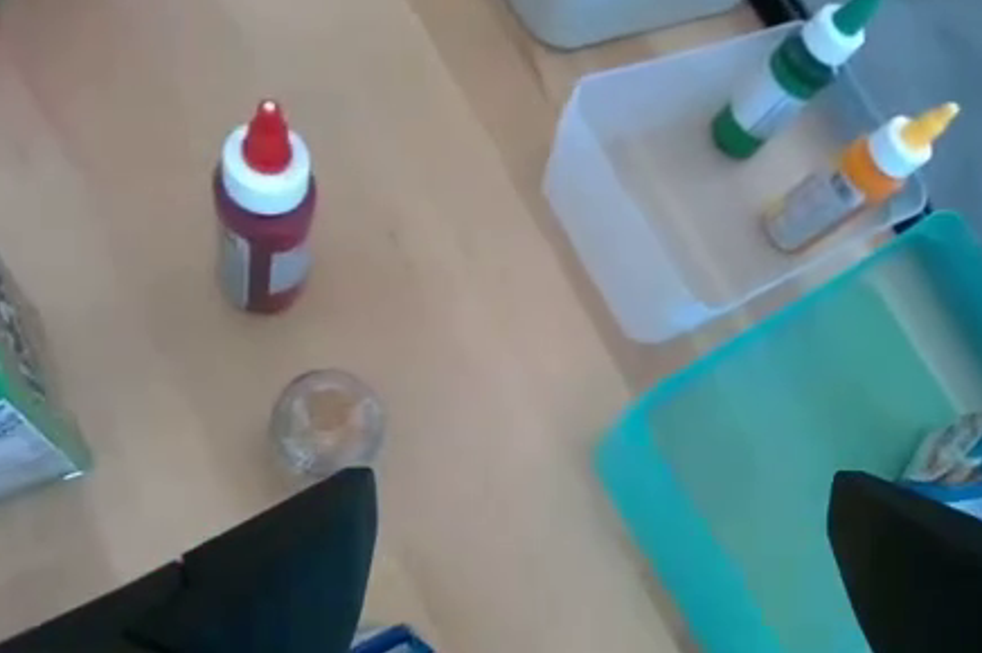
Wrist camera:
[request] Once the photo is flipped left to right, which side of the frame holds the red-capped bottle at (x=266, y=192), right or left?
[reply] right
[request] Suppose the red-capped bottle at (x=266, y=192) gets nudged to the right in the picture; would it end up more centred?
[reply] yes
